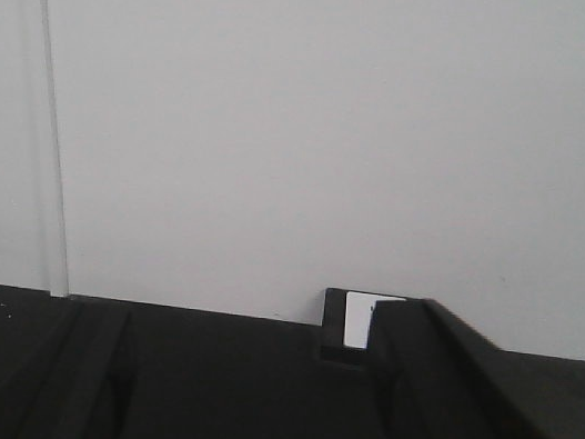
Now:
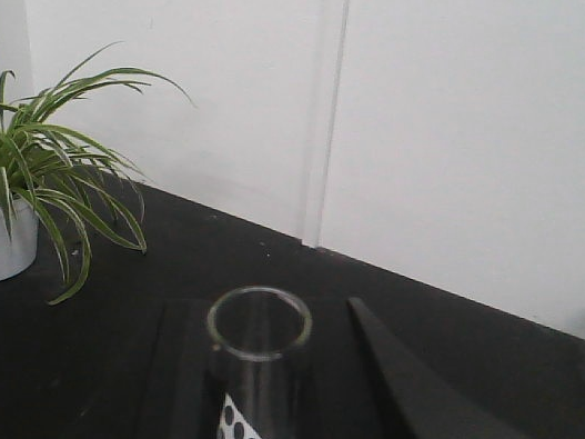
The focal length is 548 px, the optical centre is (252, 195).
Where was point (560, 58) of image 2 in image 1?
[246, 80]
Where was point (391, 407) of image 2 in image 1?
on the gripper
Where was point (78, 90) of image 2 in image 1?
out of view
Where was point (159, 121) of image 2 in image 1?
out of view
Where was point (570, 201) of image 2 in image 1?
[280, 205]
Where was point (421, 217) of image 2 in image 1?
[162, 243]
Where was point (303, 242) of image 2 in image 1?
[52, 294]
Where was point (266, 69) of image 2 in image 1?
out of view
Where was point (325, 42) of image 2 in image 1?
[33, 82]
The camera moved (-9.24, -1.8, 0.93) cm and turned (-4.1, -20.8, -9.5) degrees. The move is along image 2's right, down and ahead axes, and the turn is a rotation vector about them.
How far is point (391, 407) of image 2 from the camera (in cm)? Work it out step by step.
Same point in image 1: it moves with the camera, so can't triangulate
Depth ≈ 8.4 cm
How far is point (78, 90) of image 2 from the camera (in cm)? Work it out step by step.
Same point in image 1: out of view, so can't triangulate
Depth ≈ 80.1 cm
